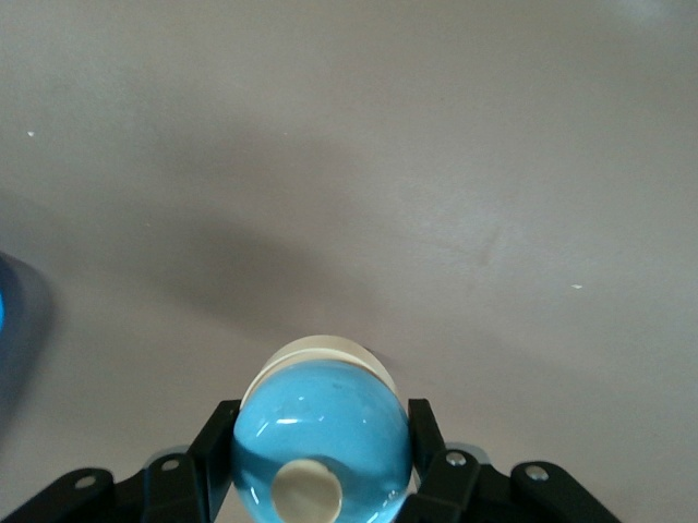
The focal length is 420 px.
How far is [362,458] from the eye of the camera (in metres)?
0.120

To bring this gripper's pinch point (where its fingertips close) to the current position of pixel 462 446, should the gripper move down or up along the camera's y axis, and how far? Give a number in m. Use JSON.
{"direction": "down", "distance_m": 0.086}

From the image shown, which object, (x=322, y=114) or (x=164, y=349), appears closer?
(x=322, y=114)

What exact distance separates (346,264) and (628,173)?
213mm

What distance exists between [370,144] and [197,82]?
124mm

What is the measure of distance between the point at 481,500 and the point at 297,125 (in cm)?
25.2

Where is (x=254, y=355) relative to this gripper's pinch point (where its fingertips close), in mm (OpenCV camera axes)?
(-62, 10, 155)

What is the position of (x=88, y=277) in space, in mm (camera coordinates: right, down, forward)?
(-192, 10, 306)

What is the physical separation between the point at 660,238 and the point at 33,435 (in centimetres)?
50.1

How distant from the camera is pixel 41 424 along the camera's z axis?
1.067 feet

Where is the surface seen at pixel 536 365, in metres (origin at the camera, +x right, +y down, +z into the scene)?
(0.142, 0.079, 0.323)

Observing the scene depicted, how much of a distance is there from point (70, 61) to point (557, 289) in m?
0.377

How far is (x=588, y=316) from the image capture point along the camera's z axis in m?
0.317

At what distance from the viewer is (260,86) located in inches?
11.24

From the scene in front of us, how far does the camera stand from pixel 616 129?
0.295 meters

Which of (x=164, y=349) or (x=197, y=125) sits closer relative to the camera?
(x=197, y=125)

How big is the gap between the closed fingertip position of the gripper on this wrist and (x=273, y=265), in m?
0.161

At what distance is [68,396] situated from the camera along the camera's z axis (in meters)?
0.322

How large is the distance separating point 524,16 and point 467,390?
27.0 cm

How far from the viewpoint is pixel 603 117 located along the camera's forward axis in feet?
0.961

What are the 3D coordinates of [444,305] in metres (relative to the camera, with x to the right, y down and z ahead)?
(0.069, 0.032, 0.314)

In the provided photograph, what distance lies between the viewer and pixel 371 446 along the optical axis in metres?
0.122

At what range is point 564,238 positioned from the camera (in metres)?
0.307

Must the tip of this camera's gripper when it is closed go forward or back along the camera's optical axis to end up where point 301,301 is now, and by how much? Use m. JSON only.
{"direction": "forward", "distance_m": 0.148}
